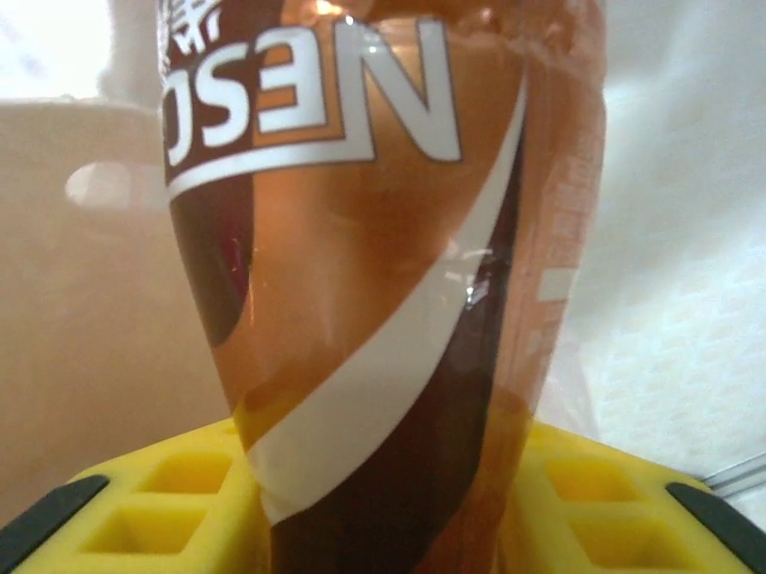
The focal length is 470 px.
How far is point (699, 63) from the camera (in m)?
0.28
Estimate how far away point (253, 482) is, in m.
0.07
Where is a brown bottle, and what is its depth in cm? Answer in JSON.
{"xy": [360, 275], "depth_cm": 5.2}
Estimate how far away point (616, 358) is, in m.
0.51
